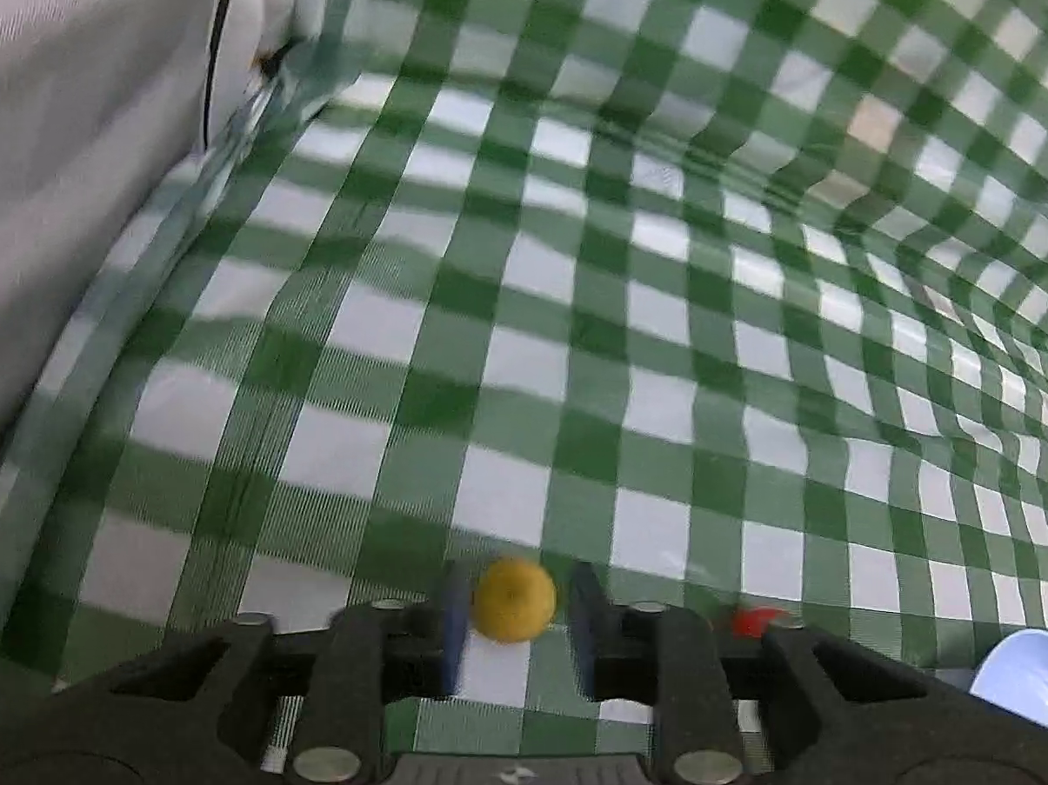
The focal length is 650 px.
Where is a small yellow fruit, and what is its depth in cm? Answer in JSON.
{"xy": [517, 599], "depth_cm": 19.6}
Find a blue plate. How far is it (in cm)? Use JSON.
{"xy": [1033, 674], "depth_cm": 25.8}
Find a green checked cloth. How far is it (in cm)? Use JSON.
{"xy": [719, 222], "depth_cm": 36.9}
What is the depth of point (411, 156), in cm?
31.7
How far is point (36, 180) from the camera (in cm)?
14.8
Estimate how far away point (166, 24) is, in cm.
18.0
